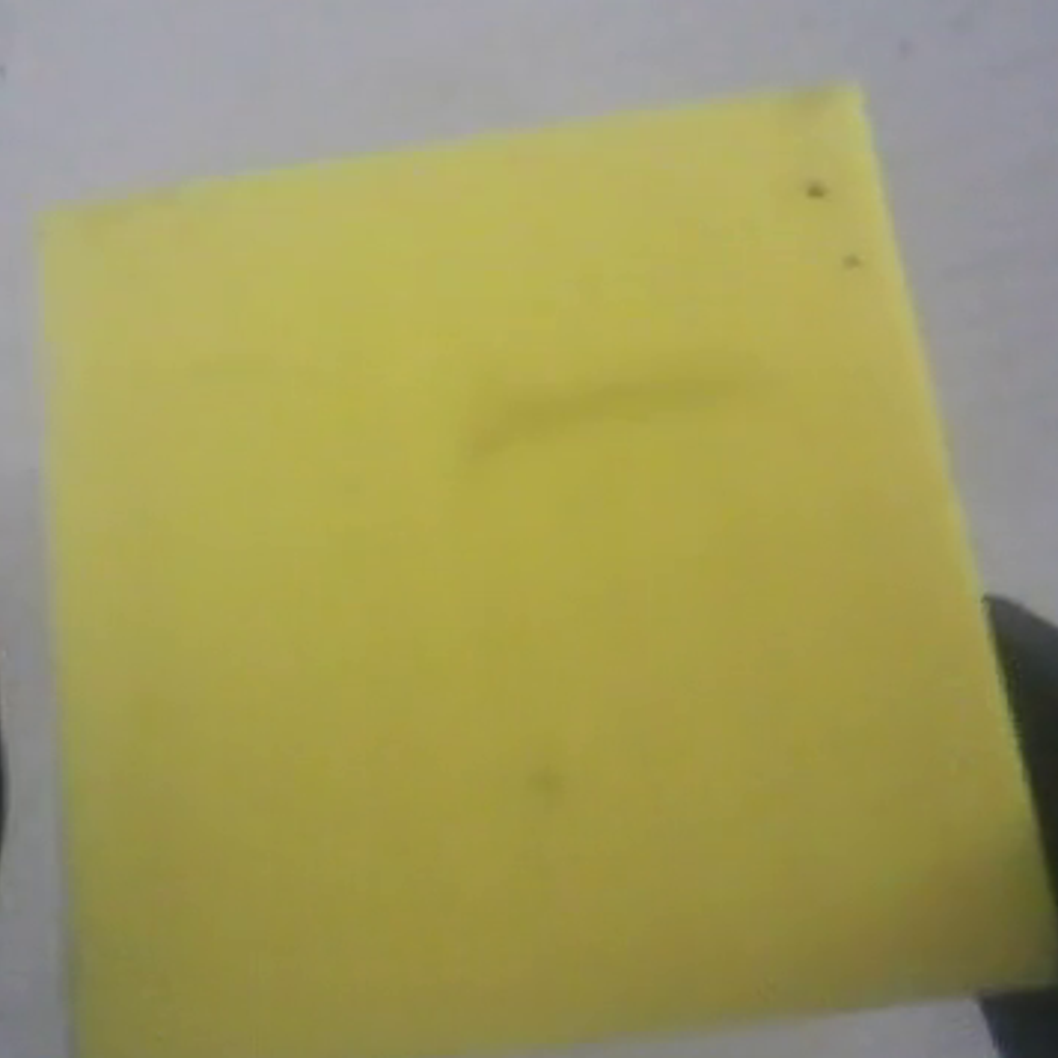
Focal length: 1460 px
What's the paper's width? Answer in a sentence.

The width of the paper is 6.0cm.

